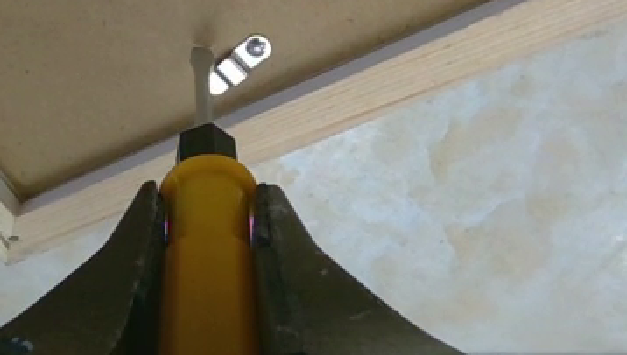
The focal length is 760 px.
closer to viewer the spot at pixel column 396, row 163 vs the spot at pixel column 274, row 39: The spot at pixel column 274, row 39.
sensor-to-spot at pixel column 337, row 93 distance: 20.0 centimetres.
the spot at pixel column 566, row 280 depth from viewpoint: 26.4 centimetres.
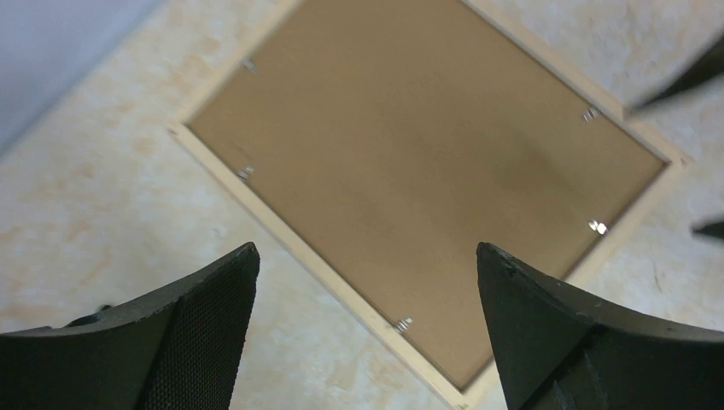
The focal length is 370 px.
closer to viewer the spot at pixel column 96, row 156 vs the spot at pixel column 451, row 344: The spot at pixel column 451, row 344.
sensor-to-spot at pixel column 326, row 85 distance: 40.8 centimetres.
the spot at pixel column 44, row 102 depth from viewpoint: 44.2 centimetres.
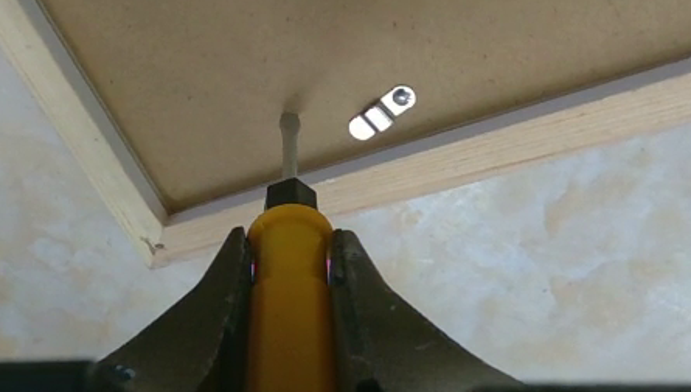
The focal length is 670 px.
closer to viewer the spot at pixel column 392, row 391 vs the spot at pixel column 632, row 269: The spot at pixel column 392, row 391.
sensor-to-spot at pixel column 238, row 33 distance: 19.3 centimetres.
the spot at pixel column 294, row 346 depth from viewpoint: 10.5 centimetres.
